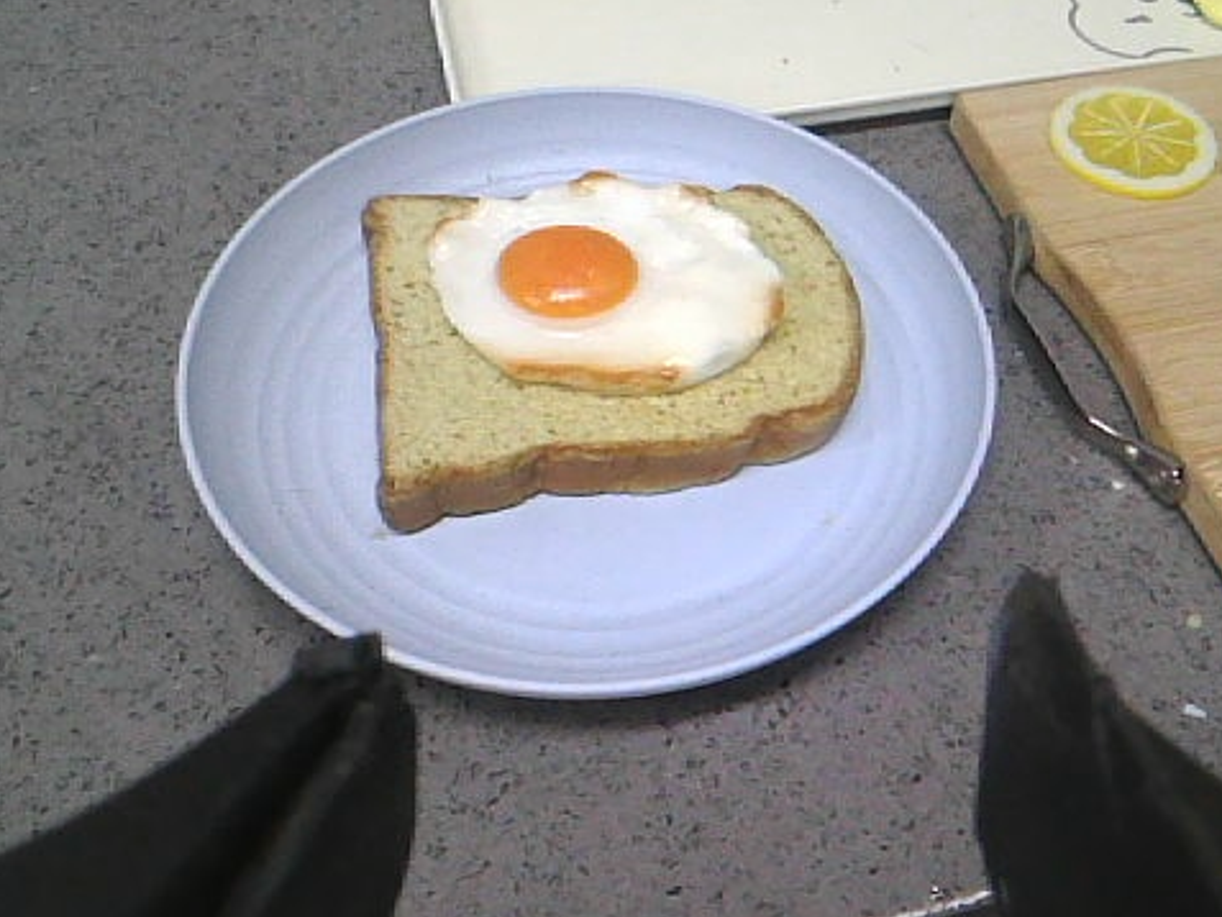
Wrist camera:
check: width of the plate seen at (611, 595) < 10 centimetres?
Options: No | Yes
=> No
